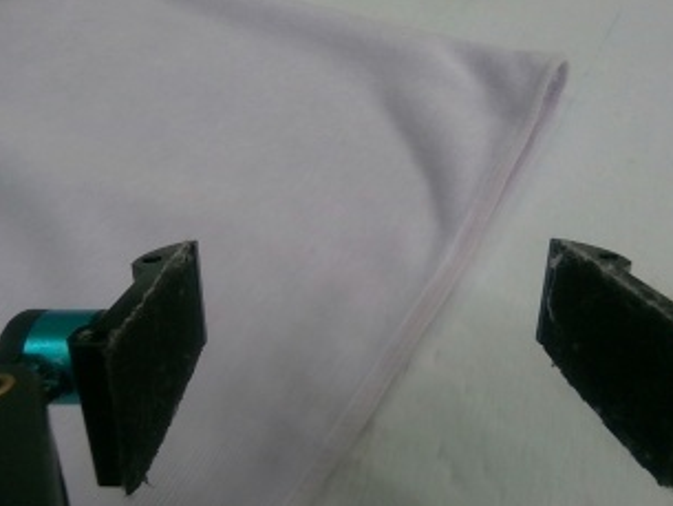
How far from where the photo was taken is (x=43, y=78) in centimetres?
24.6

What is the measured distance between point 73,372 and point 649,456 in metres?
0.086

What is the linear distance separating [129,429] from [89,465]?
79 millimetres

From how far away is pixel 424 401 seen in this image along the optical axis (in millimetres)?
139

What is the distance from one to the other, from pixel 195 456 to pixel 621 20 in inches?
10.67

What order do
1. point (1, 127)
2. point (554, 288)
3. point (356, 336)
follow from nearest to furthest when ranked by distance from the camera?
point (554, 288) < point (356, 336) < point (1, 127)

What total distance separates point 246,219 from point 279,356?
5.8 centimetres

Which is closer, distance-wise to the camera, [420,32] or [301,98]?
[301,98]

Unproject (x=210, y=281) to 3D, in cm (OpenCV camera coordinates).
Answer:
(-4.4, 1.0, 16.7)

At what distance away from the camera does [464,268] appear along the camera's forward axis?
163mm

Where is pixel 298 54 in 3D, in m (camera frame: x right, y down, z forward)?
(-0.019, -0.101, 0.242)

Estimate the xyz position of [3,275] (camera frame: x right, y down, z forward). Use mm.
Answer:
(-124, 8, 174)

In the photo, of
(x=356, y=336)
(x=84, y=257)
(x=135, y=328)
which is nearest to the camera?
(x=135, y=328)

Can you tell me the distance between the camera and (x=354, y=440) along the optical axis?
5.26 inches

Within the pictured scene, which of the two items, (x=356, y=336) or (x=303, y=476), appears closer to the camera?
(x=303, y=476)

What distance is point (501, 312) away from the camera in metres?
0.153

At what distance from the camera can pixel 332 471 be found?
0.129 metres

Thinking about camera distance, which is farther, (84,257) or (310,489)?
(84,257)

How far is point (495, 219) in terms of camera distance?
174 millimetres

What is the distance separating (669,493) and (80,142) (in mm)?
247

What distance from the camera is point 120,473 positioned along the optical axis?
6.8cm

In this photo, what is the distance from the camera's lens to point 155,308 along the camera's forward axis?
8.2 centimetres

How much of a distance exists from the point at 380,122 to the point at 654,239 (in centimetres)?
11.1
